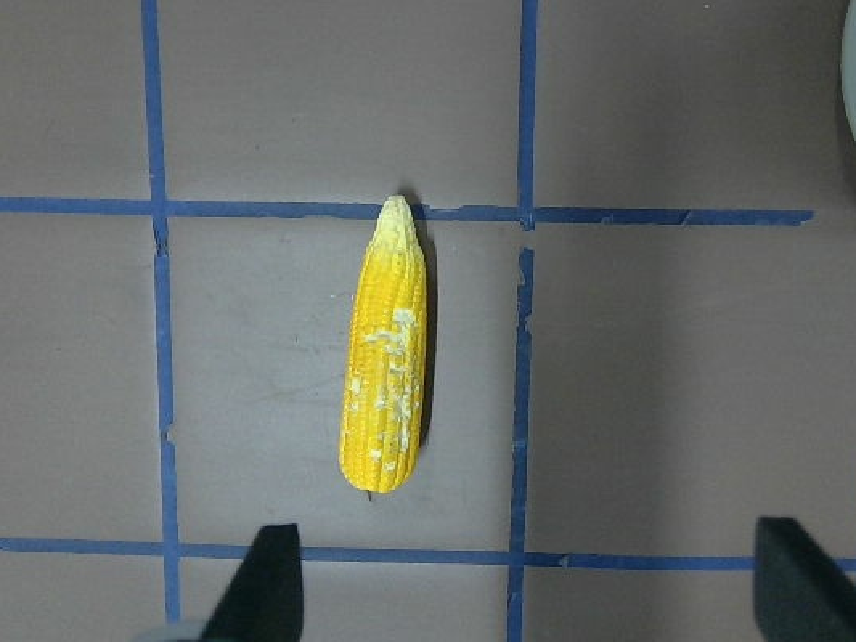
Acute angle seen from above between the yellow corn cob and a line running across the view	87 degrees
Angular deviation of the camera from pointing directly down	13 degrees
